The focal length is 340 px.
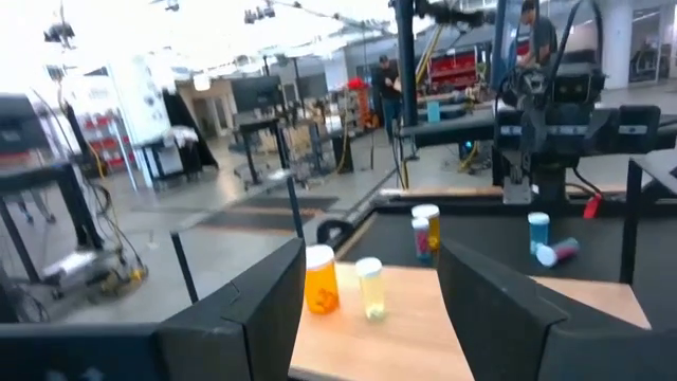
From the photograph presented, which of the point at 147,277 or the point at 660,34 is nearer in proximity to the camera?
the point at 147,277

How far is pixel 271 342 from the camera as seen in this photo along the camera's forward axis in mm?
73

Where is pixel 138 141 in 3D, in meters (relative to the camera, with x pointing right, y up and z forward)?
(-2.030, 0.526, 3.391)

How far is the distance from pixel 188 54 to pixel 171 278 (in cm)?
282.4

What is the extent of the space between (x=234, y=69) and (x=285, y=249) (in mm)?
4612

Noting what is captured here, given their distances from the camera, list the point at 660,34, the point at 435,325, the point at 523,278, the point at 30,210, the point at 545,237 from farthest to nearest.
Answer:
1. the point at 660,34
2. the point at 30,210
3. the point at 545,237
4. the point at 435,325
5. the point at 523,278

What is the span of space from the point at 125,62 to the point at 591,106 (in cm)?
381.9

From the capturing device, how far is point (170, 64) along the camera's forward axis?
156.16 inches

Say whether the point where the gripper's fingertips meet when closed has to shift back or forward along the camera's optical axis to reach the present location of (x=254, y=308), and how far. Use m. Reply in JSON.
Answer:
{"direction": "back", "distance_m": 0.046}

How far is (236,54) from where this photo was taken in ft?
13.64

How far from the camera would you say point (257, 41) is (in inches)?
165.06

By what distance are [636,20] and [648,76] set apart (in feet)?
1.89

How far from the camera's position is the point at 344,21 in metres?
4.24

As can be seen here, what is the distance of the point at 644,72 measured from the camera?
3.47m

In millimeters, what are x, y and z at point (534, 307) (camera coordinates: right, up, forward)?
(36, -21, 63)

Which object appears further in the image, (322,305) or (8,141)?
(8,141)

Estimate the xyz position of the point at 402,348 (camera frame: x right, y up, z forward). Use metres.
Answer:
(0.065, -0.164, 0.362)

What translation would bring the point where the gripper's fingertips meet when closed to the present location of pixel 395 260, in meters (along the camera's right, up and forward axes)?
(0.086, -0.101, 0.504)

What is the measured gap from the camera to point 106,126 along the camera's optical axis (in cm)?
361.1

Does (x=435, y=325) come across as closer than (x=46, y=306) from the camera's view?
Yes

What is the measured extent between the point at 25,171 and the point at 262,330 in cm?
269.3

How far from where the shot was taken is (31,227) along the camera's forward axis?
237.0 cm

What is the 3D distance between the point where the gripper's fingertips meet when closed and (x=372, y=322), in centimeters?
32.9

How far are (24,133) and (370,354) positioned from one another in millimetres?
2635

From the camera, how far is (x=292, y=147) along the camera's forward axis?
3759 millimetres

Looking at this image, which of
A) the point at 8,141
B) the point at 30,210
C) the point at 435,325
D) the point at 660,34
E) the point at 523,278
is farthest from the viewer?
the point at 660,34

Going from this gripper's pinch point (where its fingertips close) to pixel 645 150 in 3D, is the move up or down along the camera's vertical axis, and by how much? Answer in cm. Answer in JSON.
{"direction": "up", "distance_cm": 7.3}
